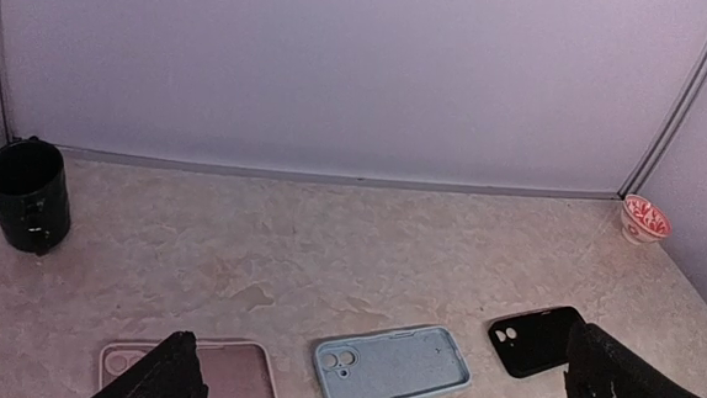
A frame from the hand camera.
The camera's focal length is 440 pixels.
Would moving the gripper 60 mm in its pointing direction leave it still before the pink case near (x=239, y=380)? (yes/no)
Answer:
Yes
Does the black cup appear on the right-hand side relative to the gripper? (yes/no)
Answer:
No
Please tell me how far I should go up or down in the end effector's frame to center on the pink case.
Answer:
239 mm down
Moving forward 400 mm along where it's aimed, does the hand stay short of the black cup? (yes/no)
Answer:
No
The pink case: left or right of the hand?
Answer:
Left
